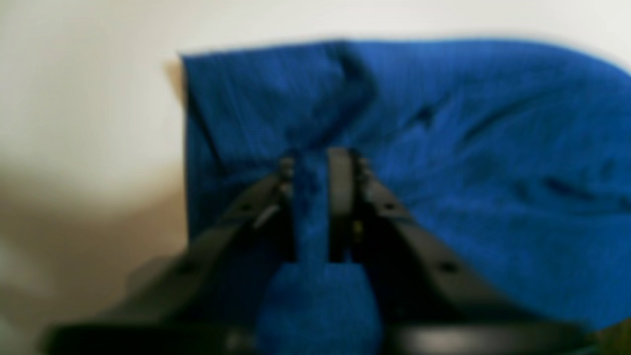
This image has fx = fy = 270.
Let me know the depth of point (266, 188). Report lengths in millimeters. 97 mm
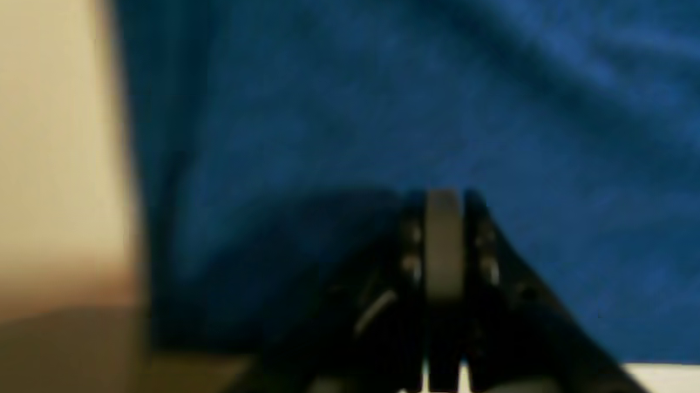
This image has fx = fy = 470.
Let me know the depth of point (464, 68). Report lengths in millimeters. 122 mm
